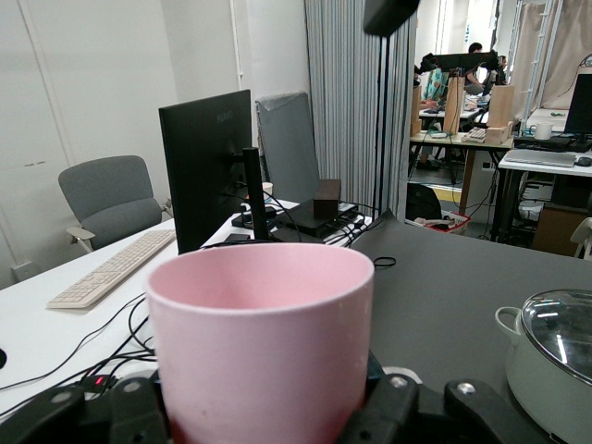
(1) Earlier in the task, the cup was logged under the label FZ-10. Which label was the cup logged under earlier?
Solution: The cup was logged under the label FZ-10.
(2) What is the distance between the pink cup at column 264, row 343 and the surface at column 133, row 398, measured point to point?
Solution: Somewhere around 0.05 m.
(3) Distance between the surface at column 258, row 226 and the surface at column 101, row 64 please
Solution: ~1.78 m
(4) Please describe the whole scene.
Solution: The view shows an office or lab with a pink cup close to the camera, in front of a white desk and a dark grey table. A monitor, a keyboard, cables and a grey chair are on the left, and a pale pot with a glass lid is on the right. More desks and equipment can be seen in the background.
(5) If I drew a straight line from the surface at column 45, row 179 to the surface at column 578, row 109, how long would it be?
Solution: 3.08 m or so.
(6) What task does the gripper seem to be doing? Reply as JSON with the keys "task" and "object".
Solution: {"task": "holding or grasping a cup", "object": "pink cup"}
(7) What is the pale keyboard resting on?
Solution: The white desk
